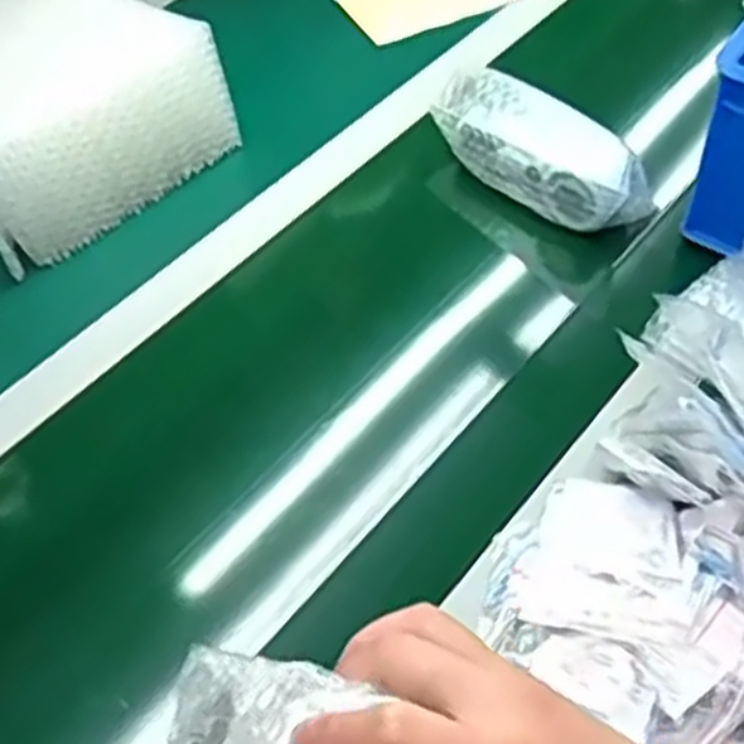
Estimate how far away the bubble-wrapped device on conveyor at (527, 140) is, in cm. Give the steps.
Edge pixels: (440, 91), (651, 214)
Real size: about 20.2 cm
Size in pixels = sqrt((651 - 440)^2 + (214 - 91)^2) = 244 px
Focal length: about 1000 px
Distance from the camera = focal length * real size / size in pixels = 1000 * 20.2 / 244 = 82.8 cm
